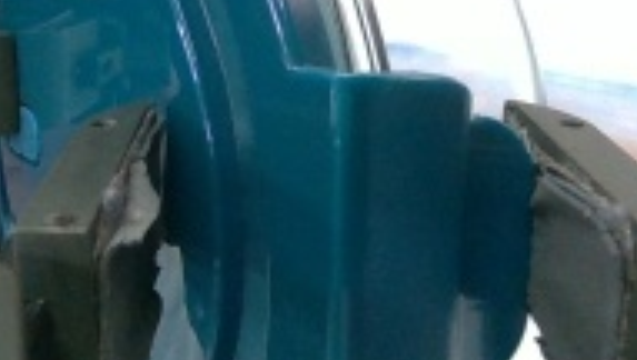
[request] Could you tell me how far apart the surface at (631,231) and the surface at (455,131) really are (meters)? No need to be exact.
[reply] It comes to 0.02 meters.
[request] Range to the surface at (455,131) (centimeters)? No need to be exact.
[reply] The surface at (455,131) sits about 8 centimeters away.
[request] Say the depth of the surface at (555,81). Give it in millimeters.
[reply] Roughly 181 millimeters.
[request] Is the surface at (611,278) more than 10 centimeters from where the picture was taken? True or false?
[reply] False.
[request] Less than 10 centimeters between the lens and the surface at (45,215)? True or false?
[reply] True.
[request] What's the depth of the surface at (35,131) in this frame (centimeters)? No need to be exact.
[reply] Looks like 17 centimeters.
